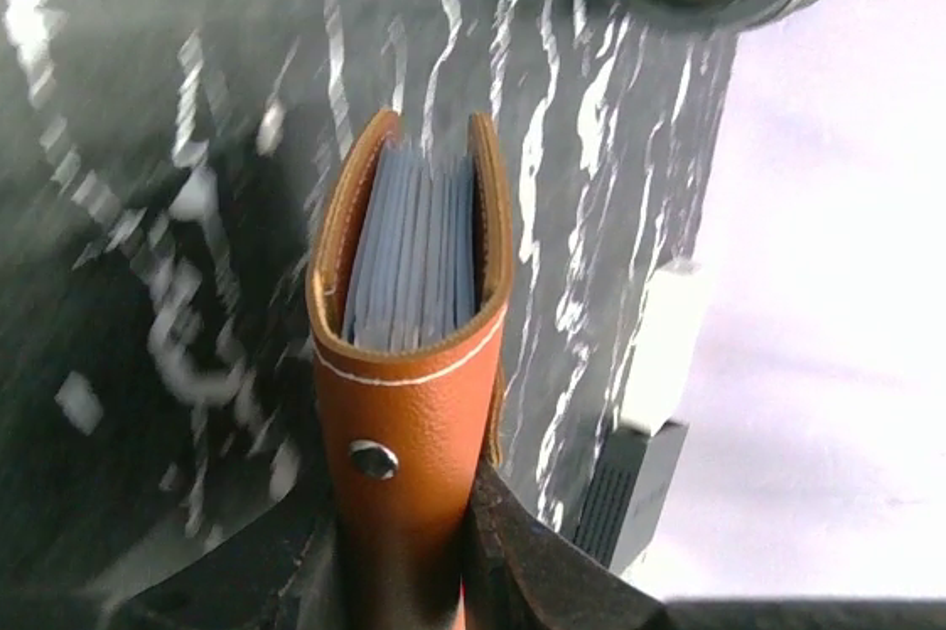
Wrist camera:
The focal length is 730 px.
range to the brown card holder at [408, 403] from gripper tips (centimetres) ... 7
